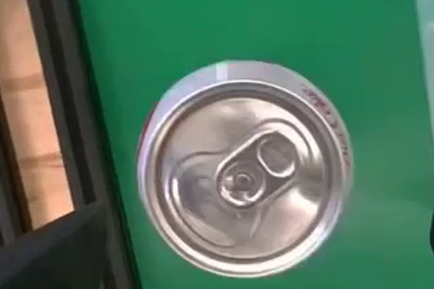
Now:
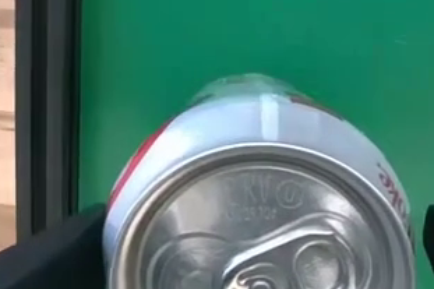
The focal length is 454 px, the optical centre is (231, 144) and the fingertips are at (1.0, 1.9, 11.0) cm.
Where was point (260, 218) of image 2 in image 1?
[230, 133]
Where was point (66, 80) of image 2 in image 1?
[92, 114]
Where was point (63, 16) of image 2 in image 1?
[79, 63]
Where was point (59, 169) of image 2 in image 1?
[103, 186]
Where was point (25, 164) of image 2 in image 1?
[77, 188]
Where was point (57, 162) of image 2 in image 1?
[101, 180]
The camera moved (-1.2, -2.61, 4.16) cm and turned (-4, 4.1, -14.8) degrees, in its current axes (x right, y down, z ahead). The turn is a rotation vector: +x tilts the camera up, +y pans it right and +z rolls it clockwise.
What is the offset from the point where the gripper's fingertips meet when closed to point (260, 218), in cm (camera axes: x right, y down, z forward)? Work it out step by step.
In image 1: (230, 133)
Lens distortion: small
Without the rotation = (230, 133) rotated by (4, -4.1, 14.8) degrees = (205, 97)
Shift in y = 97 - 218 = -121 px
Pixels from centre = 97 - 144 = -47 px
Depth = (focal length · move down - pixels from centre · move ahead) / shift = (454 · (-2.61) - (-47) · 4.16) / (-121) = (-1184.94 - (-195.52)) / (-121) = -989.42 / (-121) = 8.2 cm
Right of the camera = (x - centre x) · depth / focal length = (260 - 231) · 8.2 / 454 = 0.5 cm
Down from the camera = (y - centre y) · depth / focal length = (218 - 144) · 8.2 / 454 = 1.3 cm
Offset = (right, down, depth) - fingertips = (0.5, 1.3, 8.2) - (1.0, 1.9, 11.0) = (-0.5, -0.6, -2.8) cm
Between the fingers? maybe
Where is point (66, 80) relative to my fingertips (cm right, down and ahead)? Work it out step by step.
In image 1: (92, 114)
Lens distortion: small
Without the rotation = (92, 114) rotated by (4, -4.1, 14.8) degrees = (71, 41)
Shift in y = 41 - 80 = -39 px
Pixels from centre = 41 - 144 = -103 px
Depth = (focal length · move down - pixels from centre · move ahead) / shift = (454 · (-2.61) - (-103) · 4.16) / (-39) = (-1184.94 - (-428.48)) / (-39) = -756.46 / (-39) = 19.4 cm
Right of the camera = (x - centre x) · depth / focal length = (66 - 231) · 19.4 / 454 = -7.1 cm
Down from the camera = (y - centre y) · depth / focal length = (80 - 144) · 19.4 / 454 = -2.7 cm
Offset = (right, down, depth) - fingertips = (-7.1, -2.7, 19.4) - (1.0, 1.9, 11.0) = (-8.1, -4.6, 8.4) cm
Between the fingers? no
